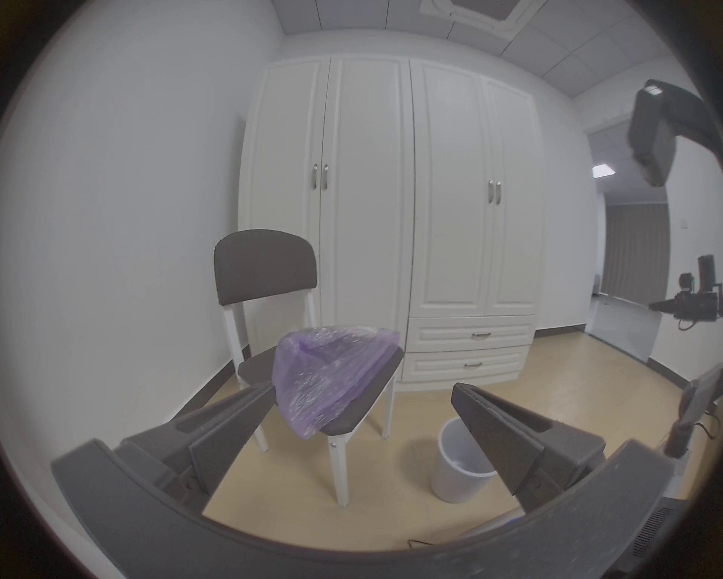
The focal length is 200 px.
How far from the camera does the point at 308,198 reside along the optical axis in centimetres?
76.5

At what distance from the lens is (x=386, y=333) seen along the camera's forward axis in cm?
63.3

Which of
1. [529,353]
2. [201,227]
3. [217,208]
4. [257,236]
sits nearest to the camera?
[257,236]

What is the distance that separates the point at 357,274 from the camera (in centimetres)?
83.6

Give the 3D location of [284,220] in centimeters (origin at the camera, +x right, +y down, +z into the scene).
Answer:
(-33.5, -30.3, 78.5)

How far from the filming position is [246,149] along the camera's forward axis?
2.331 ft

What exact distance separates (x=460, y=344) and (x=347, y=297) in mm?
617

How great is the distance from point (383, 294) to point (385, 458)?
67.2 cm

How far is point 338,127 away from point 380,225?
48.4 cm

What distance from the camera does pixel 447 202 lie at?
767mm

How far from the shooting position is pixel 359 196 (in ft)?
2.51

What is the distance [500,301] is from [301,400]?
3.245 ft

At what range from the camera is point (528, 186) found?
0.73 meters

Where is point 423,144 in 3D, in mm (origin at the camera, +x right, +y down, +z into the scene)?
(274, -641, 711)

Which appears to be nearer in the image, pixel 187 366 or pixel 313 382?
pixel 313 382

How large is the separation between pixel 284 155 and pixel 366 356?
0.88 meters

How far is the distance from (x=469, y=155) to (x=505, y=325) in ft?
2.85

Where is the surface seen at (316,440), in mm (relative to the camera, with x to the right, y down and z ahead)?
(-184, 615, 666)

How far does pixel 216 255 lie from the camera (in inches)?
16.67

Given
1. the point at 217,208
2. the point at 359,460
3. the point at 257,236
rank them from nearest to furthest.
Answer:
the point at 257,236
the point at 359,460
the point at 217,208

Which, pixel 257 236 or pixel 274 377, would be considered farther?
pixel 257 236

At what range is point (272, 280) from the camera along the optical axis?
0.57 m

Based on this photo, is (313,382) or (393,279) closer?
(313,382)
